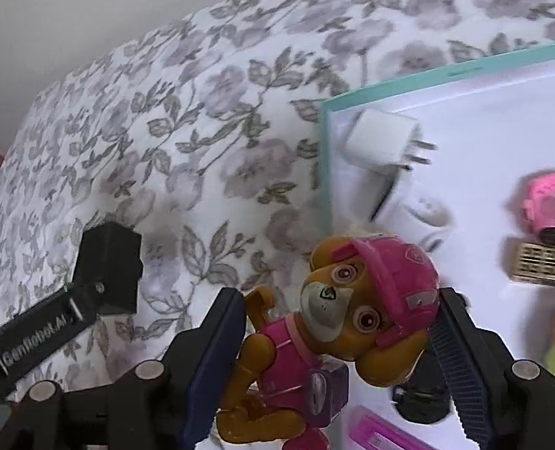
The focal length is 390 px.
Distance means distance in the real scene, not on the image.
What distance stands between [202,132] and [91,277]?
240 mm

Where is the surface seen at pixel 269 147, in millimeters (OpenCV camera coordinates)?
(-8, -68, 337)

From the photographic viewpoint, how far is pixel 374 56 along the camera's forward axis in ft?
1.047

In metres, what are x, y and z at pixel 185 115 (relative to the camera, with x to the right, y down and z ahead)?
(-0.107, -0.123, 0.422)

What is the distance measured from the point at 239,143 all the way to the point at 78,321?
25.1 centimetres

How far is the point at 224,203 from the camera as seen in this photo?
33.8 cm

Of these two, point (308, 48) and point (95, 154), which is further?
point (95, 154)

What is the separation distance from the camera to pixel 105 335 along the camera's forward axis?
13.92 inches

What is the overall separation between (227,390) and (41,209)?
0.564m

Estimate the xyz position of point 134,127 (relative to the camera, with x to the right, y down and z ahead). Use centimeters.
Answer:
(-19.0, -12.2, 47.2)

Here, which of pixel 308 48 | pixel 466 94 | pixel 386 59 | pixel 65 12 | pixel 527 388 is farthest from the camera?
pixel 65 12

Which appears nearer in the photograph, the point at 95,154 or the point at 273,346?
the point at 273,346

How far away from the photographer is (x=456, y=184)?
0.782 feet

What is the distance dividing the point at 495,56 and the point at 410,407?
0.241 m

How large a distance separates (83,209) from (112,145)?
0.095m

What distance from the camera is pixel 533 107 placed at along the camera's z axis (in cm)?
22.6

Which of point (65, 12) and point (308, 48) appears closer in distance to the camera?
point (308, 48)

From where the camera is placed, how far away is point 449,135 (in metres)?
0.253

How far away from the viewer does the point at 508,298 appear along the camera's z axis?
19.6 centimetres

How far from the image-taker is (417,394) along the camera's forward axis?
7.12 inches

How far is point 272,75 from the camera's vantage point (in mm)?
376

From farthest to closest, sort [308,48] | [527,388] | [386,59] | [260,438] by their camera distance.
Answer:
[308,48] → [386,59] → [260,438] → [527,388]

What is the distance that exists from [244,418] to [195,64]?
454mm
